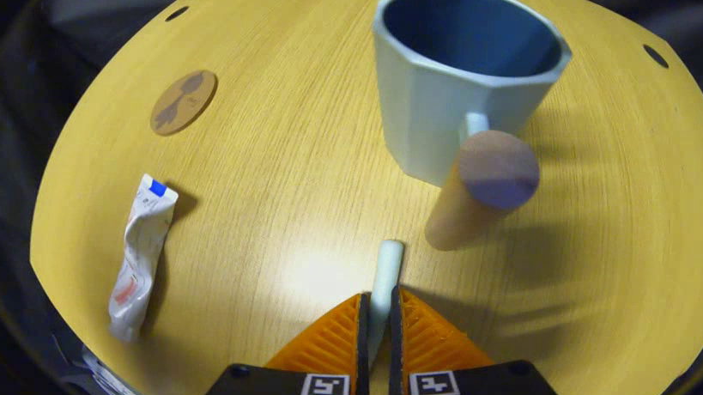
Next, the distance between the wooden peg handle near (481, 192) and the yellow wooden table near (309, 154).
5.6 in
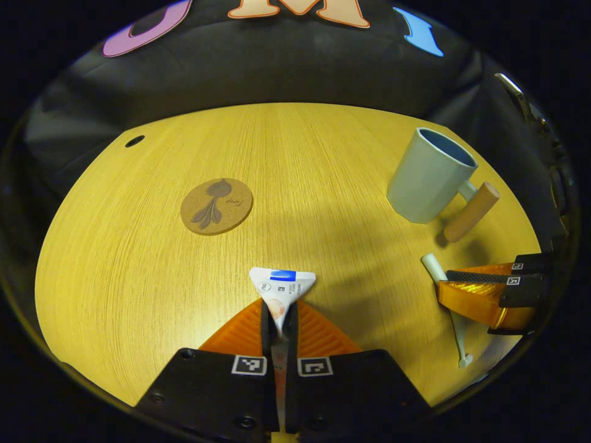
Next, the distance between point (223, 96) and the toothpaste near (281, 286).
19.9 in
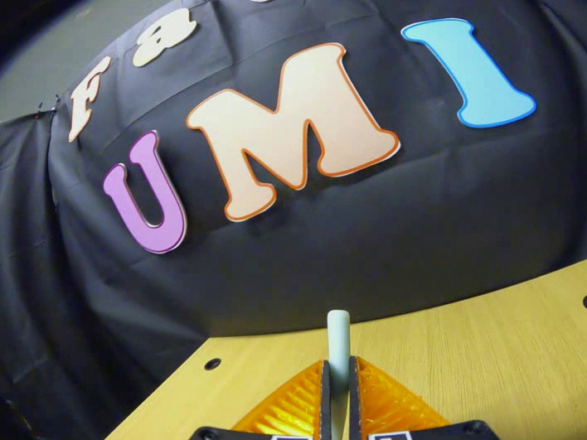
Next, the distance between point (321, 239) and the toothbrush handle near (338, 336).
14.4 in
